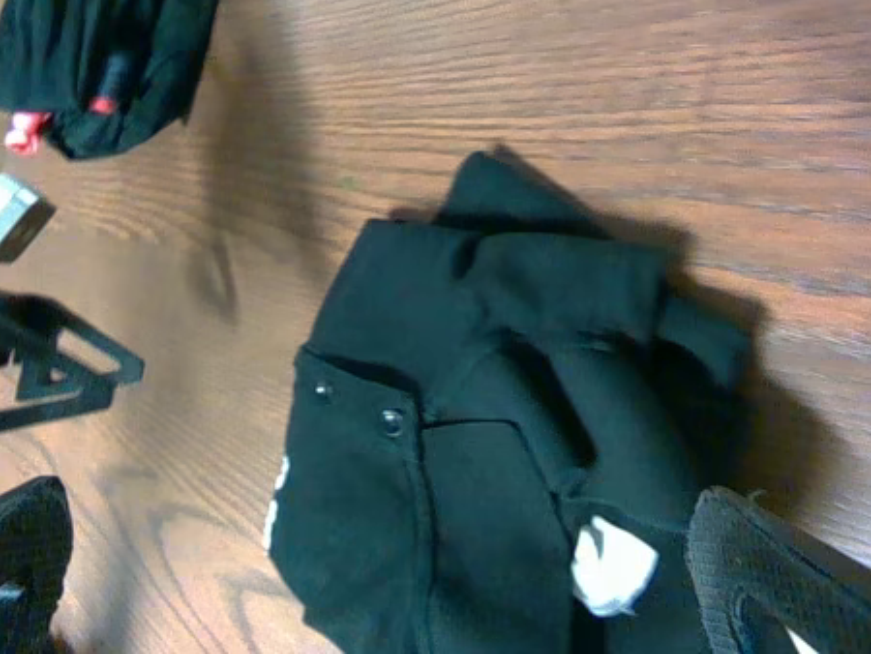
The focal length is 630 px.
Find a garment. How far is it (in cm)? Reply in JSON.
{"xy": [517, 405], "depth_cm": 24.5}
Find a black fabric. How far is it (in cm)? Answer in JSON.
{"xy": [105, 22], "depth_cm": 49.9}
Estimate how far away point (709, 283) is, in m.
0.238
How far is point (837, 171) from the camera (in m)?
0.214
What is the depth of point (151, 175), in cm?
56.4
